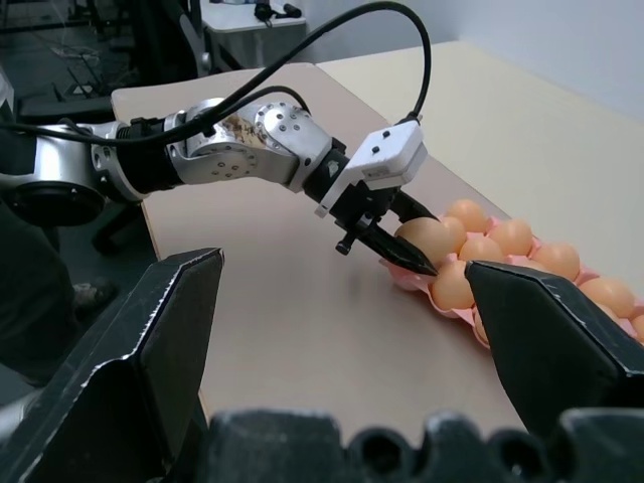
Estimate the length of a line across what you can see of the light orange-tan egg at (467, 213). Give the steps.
Actual size ≈ 4.1 cm
Opposite edges: (453, 203), (486, 228)
Size in pixels = √((486 - 453)² + (228 - 203)²) = 41 px
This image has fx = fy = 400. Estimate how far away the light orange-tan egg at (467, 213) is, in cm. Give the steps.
Distance = focal length · actual size / size in pixels = 400 · 4.1 / 41 = 40.0 cm
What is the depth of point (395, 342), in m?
0.339
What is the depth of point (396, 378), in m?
0.315
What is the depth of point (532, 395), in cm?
7.6
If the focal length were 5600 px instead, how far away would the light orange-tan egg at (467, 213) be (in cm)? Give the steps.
Distance = focal length · actual size / size in pixels = 5600 · 4.1 / 41 = 560.0 cm
